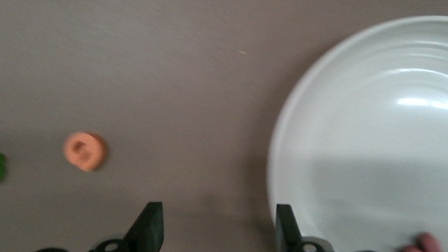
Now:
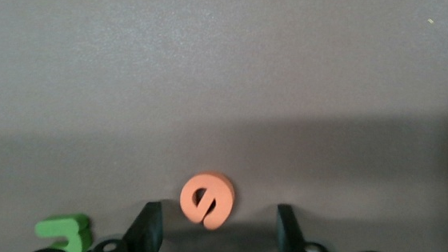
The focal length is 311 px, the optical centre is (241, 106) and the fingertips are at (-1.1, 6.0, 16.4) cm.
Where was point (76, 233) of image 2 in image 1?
out of view
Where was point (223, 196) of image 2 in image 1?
[95, 150]
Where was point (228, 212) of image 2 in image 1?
[97, 161]
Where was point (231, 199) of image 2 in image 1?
[100, 153]
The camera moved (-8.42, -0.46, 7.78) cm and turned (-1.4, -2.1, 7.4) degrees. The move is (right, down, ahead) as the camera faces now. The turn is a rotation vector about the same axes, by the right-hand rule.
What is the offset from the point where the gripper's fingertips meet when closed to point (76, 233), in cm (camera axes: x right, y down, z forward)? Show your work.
Match in image 1: out of view, so can't triangulate
Estimated depth ≈ 15.5 cm
Right of the camera = (x - centre x) · depth / focal length = (76 - 241) · 15.5 / 311 = -8.2 cm
Down from the camera = (y - centre y) · depth / focal length = (233 - 106) · 15.5 / 311 = 6.3 cm
From the fingertips = (right, down, depth) - fingertips = (-8.2, 6.3, 15.5) - (-1.1, 6.0, 16.4) = (-7.1, 0.3, -0.9) cm
Would the fingertips close on that exact spot? no
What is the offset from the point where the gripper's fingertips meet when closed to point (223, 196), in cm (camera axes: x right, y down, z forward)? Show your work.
Match in image 1: (95, 150)
Lens distortion: small
With the camera's turn undone = (95, 150) rotated by (1.4, 2.1, -7.4) degrees = (115, 159)
Shift in x = 115 - 223 = -108 px
Pixels from centre = 115 - 241 = -126 px
Depth = (focal length · move right - pixels from centre · move ahead) / shift = (311 · (-8.42) - (-126) · 7.78) / (-108) = (-2618.62 - (-980.28)) / (-108) = -1638.34 / (-108) = 15.2 cm
Right of the camera = (x - centre x) · depth / focal length = (223 - 241) · 15.2 / 311 = -0.9 cm
Down from the camera = (y - centre y) · depth / focal length = (196 - 106) · 15.2 / 311 = 4.4 cm
From the fingertips = (right, down, depth) - fingertips = (-0.9, 4.4, 15.2) - (-1.1, 6.0, 16.4) = (0.2, -1.6, -1.2) cm
Would the fingertips close on that exact spot? maybe
